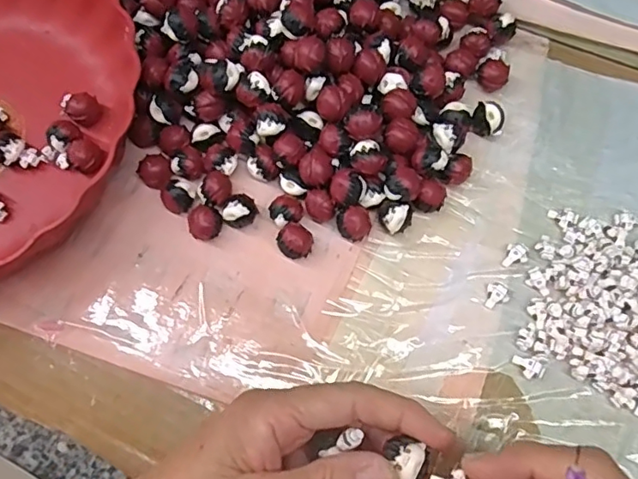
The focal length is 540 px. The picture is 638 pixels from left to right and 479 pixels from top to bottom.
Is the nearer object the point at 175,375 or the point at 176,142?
the point at 175,375

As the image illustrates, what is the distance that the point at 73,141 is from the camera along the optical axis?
13.14 inches

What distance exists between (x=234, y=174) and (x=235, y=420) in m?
0.164

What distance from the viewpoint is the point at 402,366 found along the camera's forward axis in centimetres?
29.7

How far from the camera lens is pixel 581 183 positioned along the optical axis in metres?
0.332

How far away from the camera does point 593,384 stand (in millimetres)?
289

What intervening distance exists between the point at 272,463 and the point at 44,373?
164 millimetres

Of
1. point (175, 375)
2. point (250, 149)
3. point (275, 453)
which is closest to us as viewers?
point (275, 453)

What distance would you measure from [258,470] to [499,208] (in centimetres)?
20.7

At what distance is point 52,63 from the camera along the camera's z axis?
0.384 metres

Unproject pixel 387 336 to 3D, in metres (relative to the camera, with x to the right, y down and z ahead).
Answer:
(0.038, 0.053, 0.301)

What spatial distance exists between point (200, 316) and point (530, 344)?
183 mm

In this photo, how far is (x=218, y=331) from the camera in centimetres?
30.6

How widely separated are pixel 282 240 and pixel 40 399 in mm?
161

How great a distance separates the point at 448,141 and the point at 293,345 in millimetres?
148

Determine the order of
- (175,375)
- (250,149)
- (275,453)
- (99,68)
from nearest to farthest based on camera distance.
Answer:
(275,453), (175,375), (250,149), (99,68)

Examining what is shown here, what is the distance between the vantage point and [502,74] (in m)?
0.344

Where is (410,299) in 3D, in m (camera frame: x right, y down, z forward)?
(0.052, 0.034, 0.309)

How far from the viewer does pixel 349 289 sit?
0.312m

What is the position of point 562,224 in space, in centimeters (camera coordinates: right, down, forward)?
(14.4, -0.9, 32.0)

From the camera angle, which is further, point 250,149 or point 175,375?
point 250,149

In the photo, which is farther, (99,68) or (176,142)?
(99,68)

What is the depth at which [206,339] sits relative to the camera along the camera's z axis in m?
0.305
